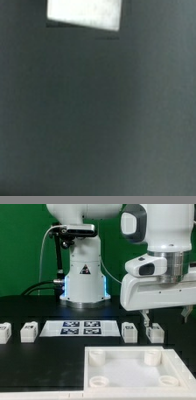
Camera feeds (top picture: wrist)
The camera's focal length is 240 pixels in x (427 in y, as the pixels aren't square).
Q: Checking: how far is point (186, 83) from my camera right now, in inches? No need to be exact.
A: ~6 inches
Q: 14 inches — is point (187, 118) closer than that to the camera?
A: yes
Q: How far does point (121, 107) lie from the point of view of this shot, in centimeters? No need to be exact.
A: ~14 centimeters
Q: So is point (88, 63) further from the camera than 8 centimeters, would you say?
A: yes
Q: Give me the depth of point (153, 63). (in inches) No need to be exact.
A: ~6 inches
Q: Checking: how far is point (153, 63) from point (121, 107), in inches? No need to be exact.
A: ~1 inch
